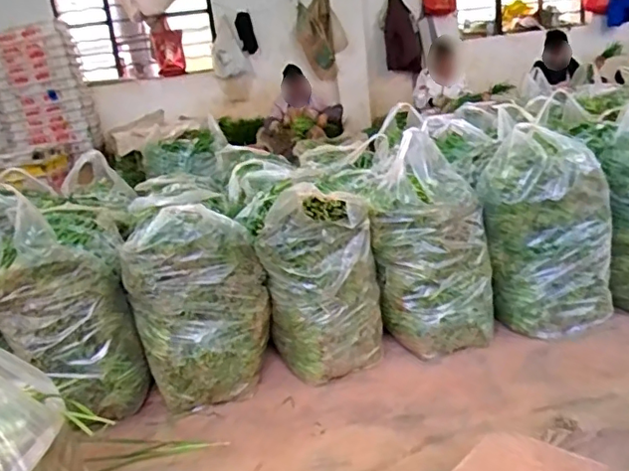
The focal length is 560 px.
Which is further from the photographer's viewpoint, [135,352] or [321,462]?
[135,352]

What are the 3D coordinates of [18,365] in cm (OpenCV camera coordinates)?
(-38.4, 16.8, 70.9)

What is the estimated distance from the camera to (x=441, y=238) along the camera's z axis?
147.7cm

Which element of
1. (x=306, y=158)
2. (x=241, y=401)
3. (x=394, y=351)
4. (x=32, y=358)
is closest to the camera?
(x=32, y=358)

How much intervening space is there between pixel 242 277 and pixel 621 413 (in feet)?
3.055

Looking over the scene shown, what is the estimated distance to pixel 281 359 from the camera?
5.270 feet

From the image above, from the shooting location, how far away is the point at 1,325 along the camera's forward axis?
50.23 inches

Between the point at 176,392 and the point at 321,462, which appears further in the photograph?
the point at 176,392

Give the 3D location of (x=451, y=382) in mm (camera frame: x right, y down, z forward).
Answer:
(352, 378, 1443)

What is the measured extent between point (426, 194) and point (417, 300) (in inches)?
11.17

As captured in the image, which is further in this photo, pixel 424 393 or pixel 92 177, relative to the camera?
pixel 92 177

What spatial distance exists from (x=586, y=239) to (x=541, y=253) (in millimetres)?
122

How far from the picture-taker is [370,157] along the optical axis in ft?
6.305

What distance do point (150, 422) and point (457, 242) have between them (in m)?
0.913

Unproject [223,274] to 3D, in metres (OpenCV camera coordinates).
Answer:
(-0.230, 0.099, 1.394)

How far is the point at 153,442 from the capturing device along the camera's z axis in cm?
132.1

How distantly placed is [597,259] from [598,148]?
33.1cm

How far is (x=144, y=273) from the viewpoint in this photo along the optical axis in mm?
1345

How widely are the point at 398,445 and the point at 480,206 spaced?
0.683 m

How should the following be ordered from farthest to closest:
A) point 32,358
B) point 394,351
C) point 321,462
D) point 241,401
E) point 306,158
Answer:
point 306,158 → point 394,351 → point 241,401 → point 32,358 → point 321,462

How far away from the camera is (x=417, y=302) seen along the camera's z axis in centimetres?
149.4

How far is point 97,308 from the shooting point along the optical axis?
1.337 meters

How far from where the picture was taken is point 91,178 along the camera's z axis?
218.0 cm
